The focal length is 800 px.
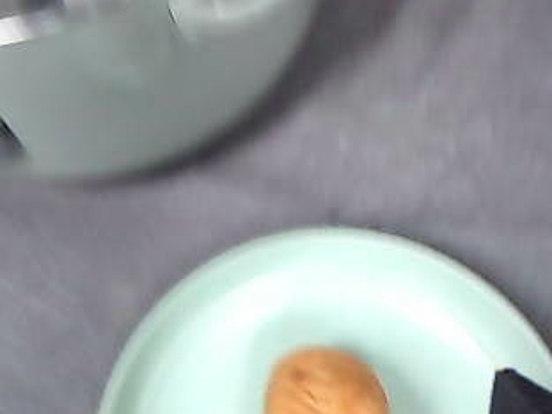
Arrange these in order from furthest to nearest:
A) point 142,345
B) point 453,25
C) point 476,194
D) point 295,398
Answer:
point 453,25
point 476,194
point 142,345
point 295,398

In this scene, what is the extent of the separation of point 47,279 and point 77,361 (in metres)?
0.049

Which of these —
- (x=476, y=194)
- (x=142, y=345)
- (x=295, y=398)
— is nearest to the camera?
(x=295, y=398)

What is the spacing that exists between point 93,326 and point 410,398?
6.16 inches

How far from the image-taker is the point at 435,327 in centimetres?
35.9

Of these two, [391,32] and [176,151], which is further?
[391,32]

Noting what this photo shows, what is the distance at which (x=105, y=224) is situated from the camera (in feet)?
1.371

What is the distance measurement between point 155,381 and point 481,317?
14.6 cm

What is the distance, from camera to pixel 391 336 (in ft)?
1.186

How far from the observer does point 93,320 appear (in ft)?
1.299

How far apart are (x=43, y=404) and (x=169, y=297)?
0.084 metres

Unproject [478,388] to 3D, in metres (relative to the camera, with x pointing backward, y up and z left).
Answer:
(-0.347, -0.076, -0.085)

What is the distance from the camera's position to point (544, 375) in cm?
33.4

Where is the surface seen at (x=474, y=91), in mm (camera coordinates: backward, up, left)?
(-419, 59, -101)

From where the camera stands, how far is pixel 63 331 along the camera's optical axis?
396mm

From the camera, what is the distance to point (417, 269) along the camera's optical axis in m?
0.361

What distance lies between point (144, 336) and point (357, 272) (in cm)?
10.1

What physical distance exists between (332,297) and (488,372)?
0.073m

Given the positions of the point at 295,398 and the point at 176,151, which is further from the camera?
the point at 176,151

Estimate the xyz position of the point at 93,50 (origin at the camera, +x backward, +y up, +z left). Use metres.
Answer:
(-0.319, 0.063, 0.074)

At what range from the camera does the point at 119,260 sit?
408 mm

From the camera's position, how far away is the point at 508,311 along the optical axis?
1.125 feet

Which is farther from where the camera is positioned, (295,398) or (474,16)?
(474,16)
